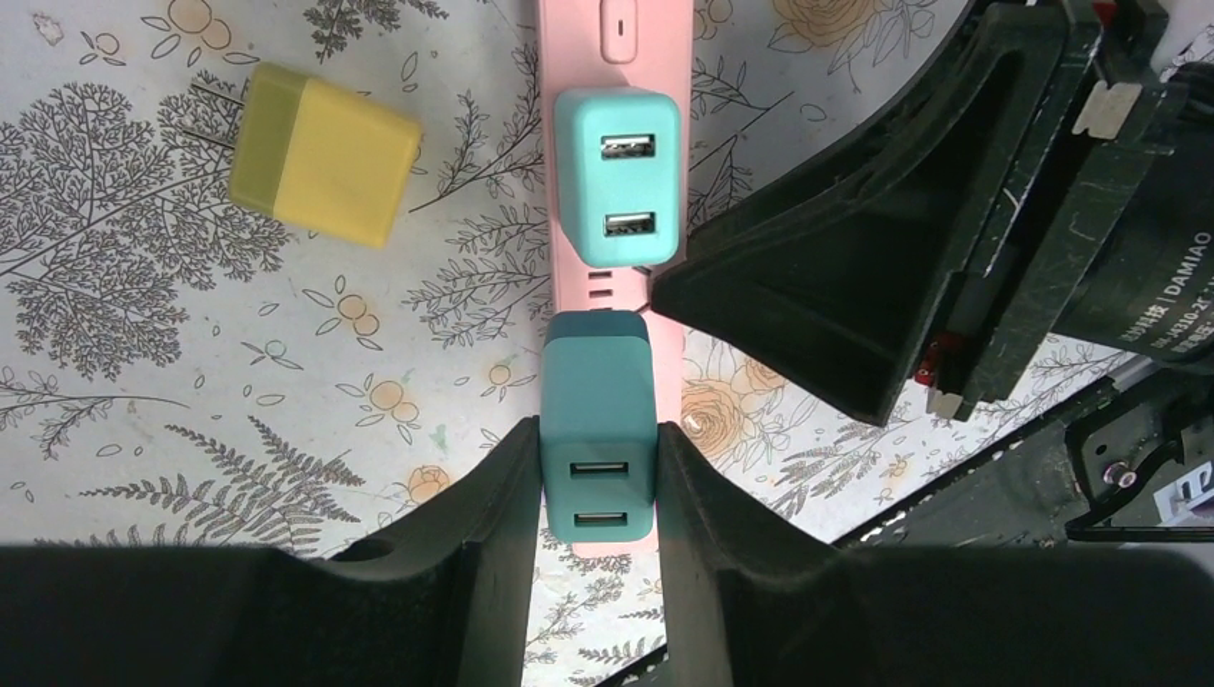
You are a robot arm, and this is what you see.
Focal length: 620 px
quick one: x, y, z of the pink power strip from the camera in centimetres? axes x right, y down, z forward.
(0.2, -8.9, 17.0)
